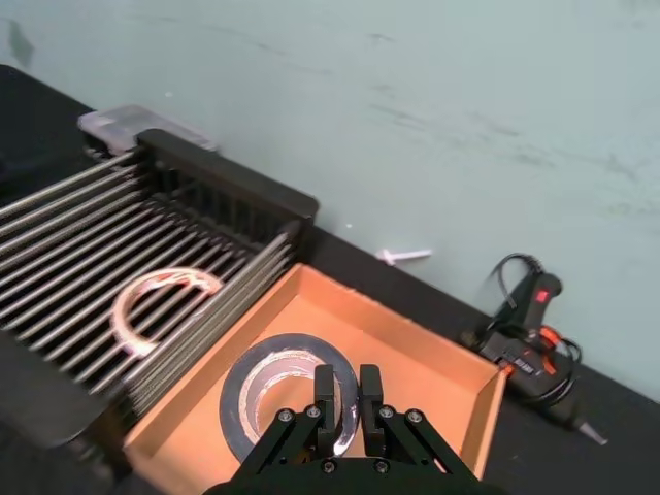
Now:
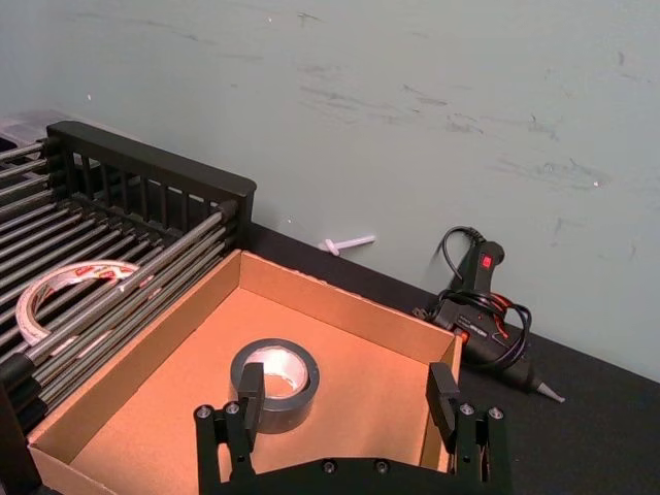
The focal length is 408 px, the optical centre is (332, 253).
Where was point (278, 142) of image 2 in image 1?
[343, 154]
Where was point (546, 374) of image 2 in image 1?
[591, 415]
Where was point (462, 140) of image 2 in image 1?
[530, 172]
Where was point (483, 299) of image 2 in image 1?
[532, 335]
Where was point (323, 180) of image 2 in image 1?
[384, 194]
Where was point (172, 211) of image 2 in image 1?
[241, 215]
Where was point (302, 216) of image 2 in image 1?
[362, 224]
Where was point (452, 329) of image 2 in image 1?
[497, 361]
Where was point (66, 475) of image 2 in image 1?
[154, 472]
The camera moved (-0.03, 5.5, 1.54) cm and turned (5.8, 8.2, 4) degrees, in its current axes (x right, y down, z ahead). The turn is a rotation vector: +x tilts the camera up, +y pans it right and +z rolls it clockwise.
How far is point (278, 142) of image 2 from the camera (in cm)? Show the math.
Match in image 1: (343, 154)
Lens distortion: small
Without the rotation = (343, 154) rotated by (-5.8, -8.2, -4) degrees = (279, 198)
Shift in y = 198 - 142 = 56 px
Pixels from centre = 198 - 253 = -55 px
Depth = (focal length * move down - pixels from centre * move ahead) / shift = (408 * 5.5 - (-55) * 1.54) / 56 = (2244 - (-84.7)) / 56 = 2328.7 / 56 = 41.6 cm
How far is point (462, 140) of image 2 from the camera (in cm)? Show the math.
Match in image 1: (530, 172)
Lens distortion: small
Without the rotation = (530, 172) rotated by (-5.8, -8.2, -4) degrees = (455, 207)
Shift in y = 207 - 140 = 67 px
Pixels from centre = 207 - 253 = -46 px
Depth = (focal length * move down - pixels from centre * move ahead) / shift = (408 * 5.5 - (-46) * 1.54) / 67 = (2244 - (-70.84)) / 67 = 2314.84 / 67 = 34.5 cm
